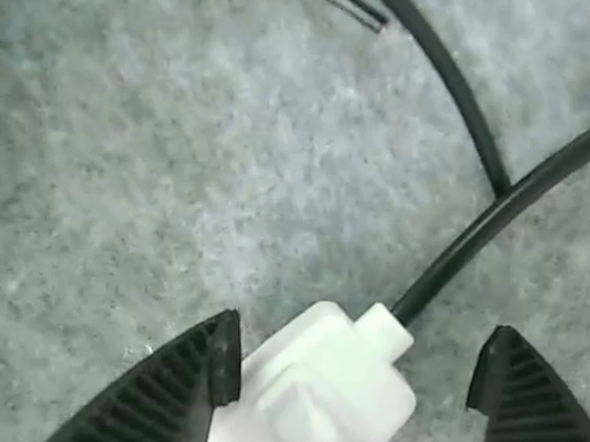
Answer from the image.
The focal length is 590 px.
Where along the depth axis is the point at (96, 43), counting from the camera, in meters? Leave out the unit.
0.13

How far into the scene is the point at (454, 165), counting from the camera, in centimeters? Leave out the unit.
13

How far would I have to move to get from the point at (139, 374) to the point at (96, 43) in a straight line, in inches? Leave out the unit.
3

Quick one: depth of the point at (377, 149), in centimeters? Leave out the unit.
13

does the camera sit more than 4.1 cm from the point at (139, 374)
Yes.

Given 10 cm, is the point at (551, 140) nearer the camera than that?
No.

